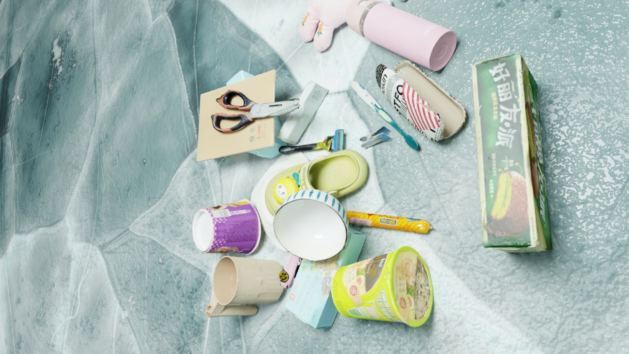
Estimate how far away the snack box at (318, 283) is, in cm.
76.0
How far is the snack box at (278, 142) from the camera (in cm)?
90.4
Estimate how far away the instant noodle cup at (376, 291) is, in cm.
67.4
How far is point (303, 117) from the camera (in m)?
0.837
